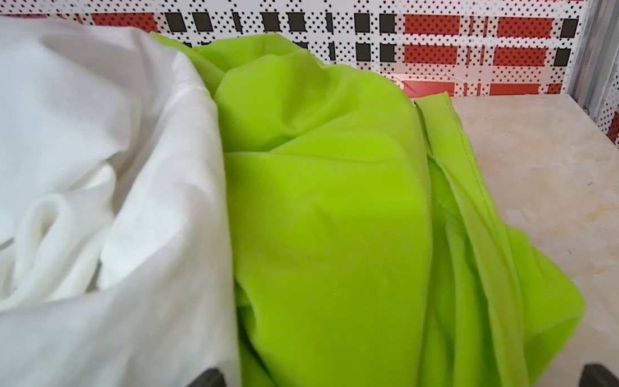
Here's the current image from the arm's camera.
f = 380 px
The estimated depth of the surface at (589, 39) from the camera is 385 millimetres.
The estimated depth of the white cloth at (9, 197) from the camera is 151 millimetres.
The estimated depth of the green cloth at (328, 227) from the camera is 132 millimetres.
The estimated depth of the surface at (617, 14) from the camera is 349 millimetres.
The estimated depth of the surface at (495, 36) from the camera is 419 millimetres.
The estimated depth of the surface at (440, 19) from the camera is 426 millimetres.
